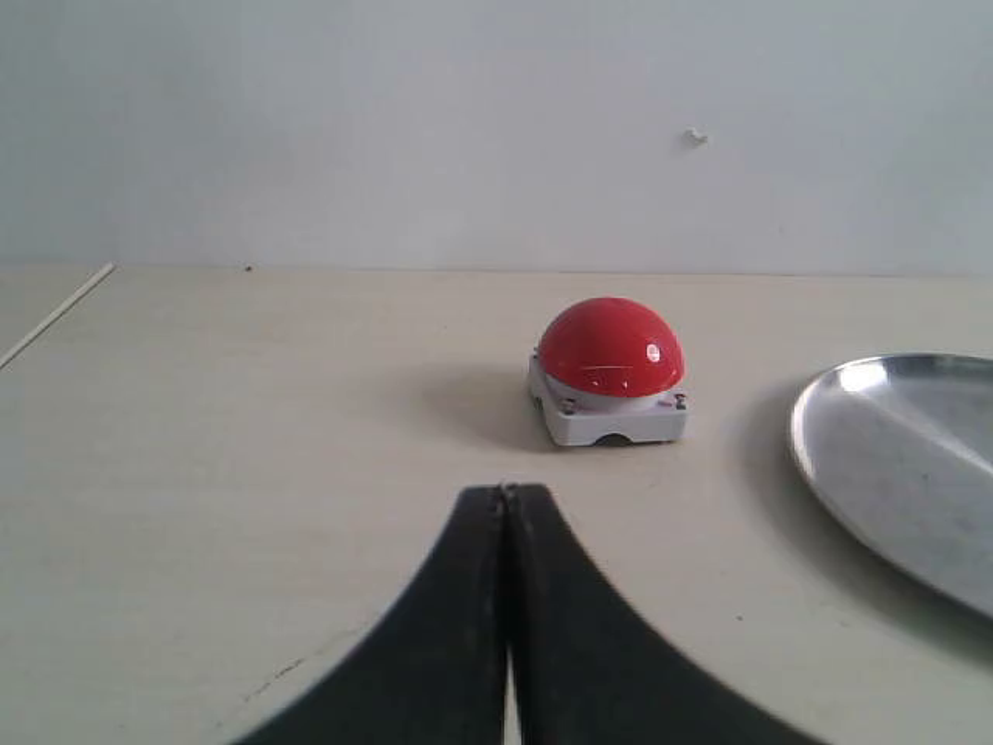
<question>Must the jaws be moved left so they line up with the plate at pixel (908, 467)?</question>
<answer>nope</answer>
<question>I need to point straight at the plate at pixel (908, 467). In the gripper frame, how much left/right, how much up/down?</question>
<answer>24.2 centimetres right, then 15.9 centimetres down</answer>
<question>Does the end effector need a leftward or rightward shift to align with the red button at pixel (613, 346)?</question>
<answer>right</answer>
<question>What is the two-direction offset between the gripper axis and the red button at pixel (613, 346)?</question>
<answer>7.0 centimetres right, then 9.3 centimetres down</answer>
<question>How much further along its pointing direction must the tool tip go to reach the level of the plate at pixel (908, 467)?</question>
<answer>29.7 centimetres</answer>
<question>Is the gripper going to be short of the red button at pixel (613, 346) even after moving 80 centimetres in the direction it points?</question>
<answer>nope</answer>
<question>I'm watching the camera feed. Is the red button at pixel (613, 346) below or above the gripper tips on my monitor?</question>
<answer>above</answer>
